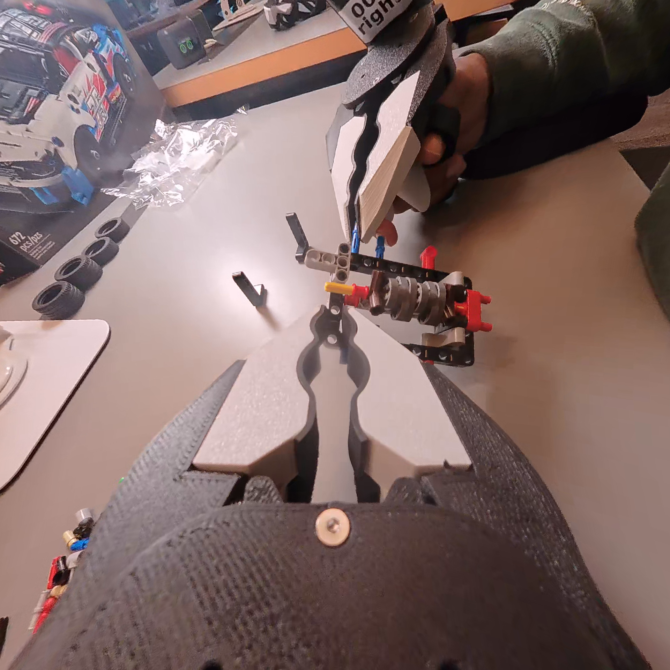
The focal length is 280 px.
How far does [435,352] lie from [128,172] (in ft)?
1.956

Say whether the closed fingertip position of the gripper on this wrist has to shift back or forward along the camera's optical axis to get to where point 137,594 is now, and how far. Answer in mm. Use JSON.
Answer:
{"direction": "back", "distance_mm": 110}

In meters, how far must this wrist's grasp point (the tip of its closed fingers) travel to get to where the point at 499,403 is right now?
0.110

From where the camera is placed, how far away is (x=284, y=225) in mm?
314

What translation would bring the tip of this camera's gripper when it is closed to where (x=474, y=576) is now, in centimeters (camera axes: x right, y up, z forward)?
(2.2, -5.3, -10.8)

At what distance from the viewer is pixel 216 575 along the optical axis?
44 millimetres

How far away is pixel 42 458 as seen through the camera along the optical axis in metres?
0.223

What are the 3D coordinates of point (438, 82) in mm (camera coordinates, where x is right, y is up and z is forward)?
(57, 140, 156)

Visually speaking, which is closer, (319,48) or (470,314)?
(470,314)

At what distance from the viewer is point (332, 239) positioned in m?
0.281

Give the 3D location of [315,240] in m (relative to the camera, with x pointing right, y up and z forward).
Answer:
(-0.019, 0.095, 0.285)

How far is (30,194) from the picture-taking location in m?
0.390

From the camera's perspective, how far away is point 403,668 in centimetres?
3.7

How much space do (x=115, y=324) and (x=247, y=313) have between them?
6.15 inches

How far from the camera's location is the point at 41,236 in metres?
0.408

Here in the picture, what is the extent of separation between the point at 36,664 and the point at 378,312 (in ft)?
0.440

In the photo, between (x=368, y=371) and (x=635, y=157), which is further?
(x=635, y=157)

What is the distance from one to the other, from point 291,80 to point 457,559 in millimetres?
713

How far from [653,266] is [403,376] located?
201 millimetres

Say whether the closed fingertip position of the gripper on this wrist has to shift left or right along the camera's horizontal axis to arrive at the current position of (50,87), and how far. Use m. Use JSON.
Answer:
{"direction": "left", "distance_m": 0.395}

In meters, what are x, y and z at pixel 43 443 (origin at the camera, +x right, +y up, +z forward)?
(-0.240, -0.089, 0.231)

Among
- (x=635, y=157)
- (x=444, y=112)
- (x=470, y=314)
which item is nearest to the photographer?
(x=470, y=314)

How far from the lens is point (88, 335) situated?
0.952 feet

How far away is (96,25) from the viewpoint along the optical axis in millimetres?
425

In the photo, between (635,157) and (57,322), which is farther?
(57,322)

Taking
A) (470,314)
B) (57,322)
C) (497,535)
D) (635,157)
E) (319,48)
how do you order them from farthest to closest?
1. (319,48)
2. (57,322)
3. (635,157)
4. (470,314)
5. (497,535)

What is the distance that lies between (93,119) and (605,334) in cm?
69.1
